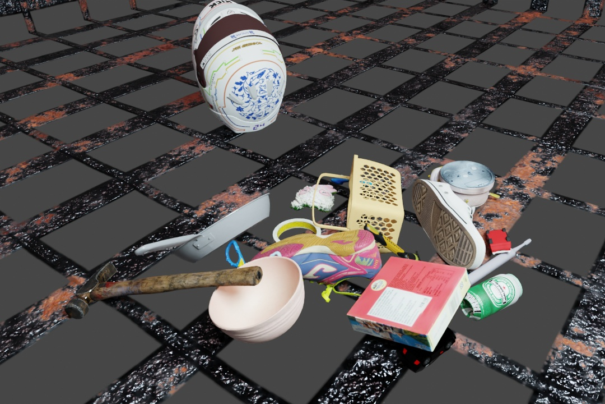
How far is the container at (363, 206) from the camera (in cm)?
99.6
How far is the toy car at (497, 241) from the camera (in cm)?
98.1
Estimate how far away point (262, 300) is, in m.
0.762
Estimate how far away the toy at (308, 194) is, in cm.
111.2
